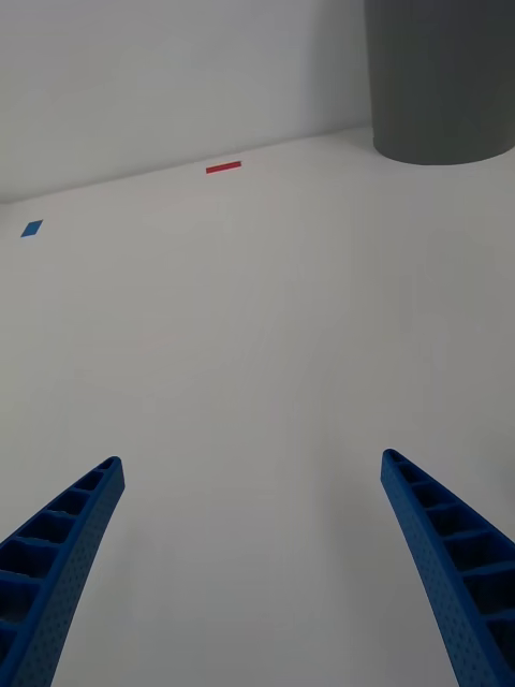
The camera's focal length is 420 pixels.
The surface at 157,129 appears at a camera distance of 52.2 centimeters.
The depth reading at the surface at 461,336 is 26.0 centimeters.
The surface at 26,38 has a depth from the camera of 44.8 centimeters.
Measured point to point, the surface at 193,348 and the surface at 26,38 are 41.9 centimeters apart.
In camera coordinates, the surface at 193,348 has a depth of 29.1 centimeters.
